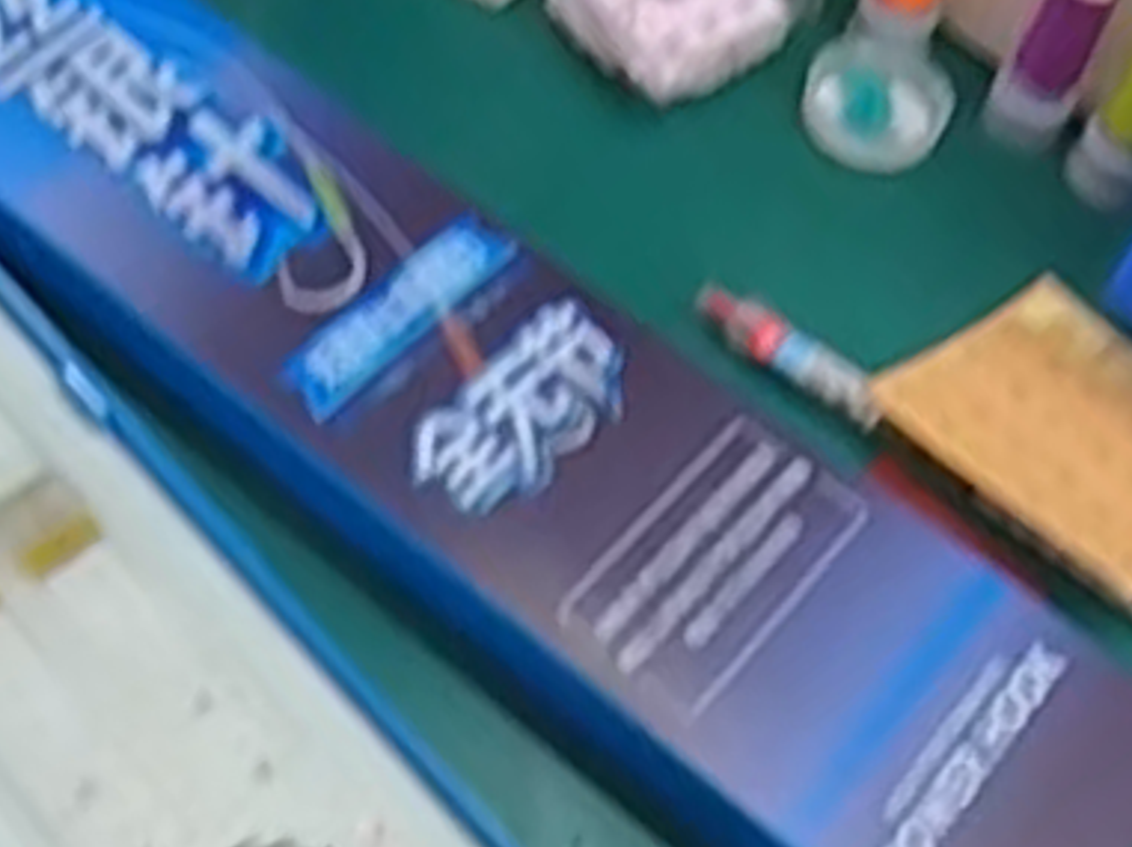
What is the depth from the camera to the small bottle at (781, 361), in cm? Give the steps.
Edges: (697, 297), (877, 407)
Physical size across the line of sight ≈ 5.3 cm
Size in the image = √((877 - 697)² + (407 - 297)²) = 211 px
Focal length ≈ 1850 px
Distance from the camera = focal length × physical size / size in the image = 1850 × 5.3 / 211 = 46.5 cm
